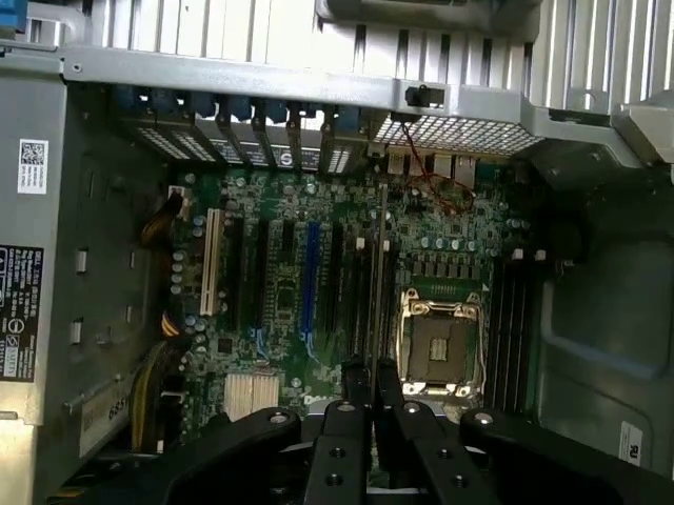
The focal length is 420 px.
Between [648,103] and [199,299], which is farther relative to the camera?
[199,299]

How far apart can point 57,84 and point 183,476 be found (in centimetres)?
19.8

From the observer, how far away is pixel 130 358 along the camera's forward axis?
0.29 metres

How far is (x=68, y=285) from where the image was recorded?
8.28 inches

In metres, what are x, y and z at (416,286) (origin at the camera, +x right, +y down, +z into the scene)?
(0.069, 0.025, 0.358)

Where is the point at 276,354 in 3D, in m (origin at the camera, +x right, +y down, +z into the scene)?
(-0.050, 0.082, 0.350)

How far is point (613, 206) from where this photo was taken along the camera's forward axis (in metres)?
0.29

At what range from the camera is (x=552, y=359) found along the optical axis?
35.0 cm

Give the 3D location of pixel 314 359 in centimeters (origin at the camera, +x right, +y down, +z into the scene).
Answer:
(-1.8, 8.6, 35.1)

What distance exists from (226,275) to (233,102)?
0.526ft

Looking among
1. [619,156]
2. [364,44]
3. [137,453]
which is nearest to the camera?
[619,156]

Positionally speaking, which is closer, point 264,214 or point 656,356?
point 656,356

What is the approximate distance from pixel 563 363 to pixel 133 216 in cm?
34.6

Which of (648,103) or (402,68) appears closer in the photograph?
(648,103)

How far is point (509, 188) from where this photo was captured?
14.39 inches

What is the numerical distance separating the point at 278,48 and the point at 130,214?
20.0 centimetres

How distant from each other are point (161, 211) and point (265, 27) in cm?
20.1

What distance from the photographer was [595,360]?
296 millimetres

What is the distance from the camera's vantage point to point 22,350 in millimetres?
194

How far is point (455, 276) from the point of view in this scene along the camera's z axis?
35.6 centimetres

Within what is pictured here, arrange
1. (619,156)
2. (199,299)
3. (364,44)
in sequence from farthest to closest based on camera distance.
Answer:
(364,44) → (199,299) → (619,156)

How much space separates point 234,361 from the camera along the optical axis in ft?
1.14

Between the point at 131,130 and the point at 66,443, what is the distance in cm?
18.4
